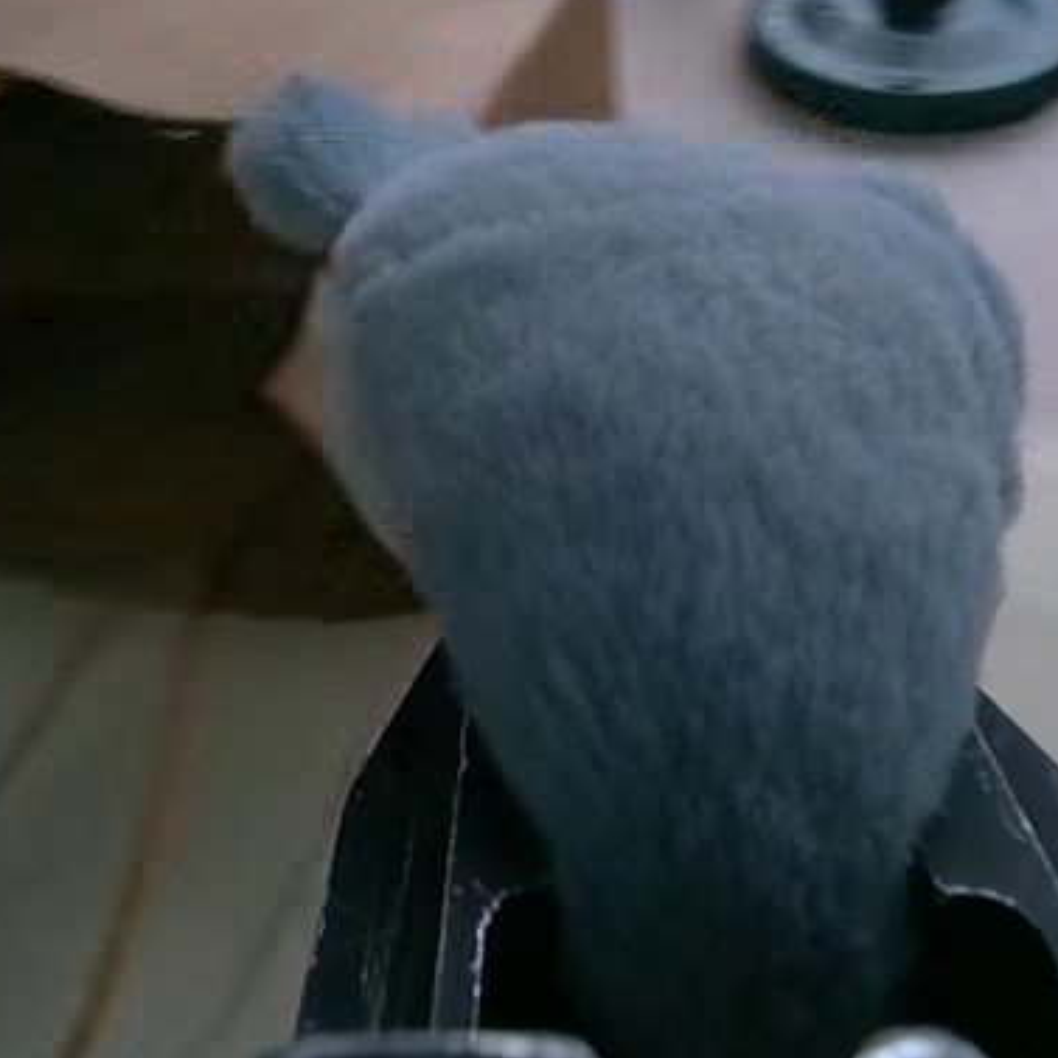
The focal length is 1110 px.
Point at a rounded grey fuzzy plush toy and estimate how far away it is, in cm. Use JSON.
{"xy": [677, 402], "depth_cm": 6.1}
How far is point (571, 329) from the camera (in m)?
0.065
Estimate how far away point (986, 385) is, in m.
0.068
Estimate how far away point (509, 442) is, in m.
0.062
